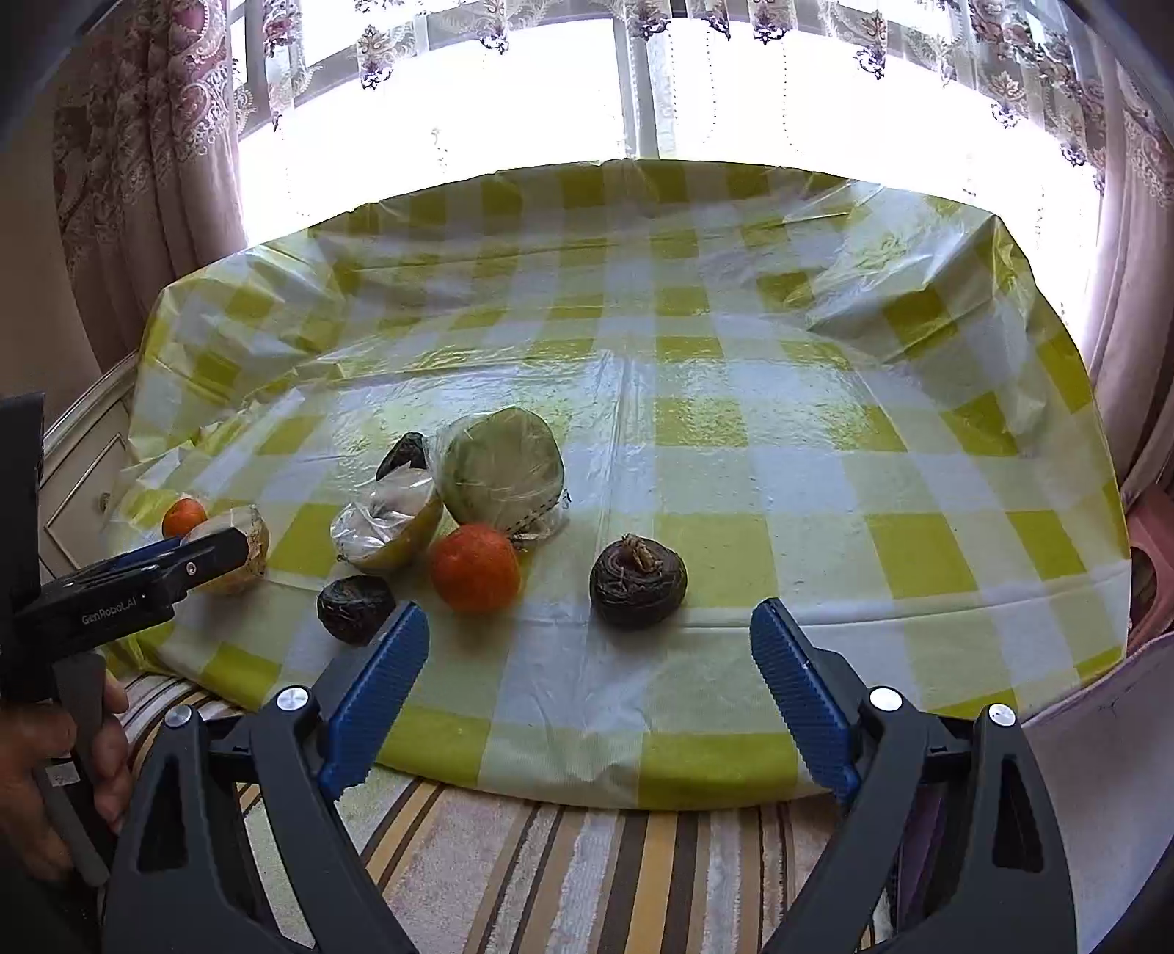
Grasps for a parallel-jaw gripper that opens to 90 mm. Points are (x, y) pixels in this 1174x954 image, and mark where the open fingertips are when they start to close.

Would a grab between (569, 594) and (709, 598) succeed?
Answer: Yes

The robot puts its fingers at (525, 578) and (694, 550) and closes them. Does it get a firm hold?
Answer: No

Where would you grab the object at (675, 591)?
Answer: [[548, 600], [726, 578]]

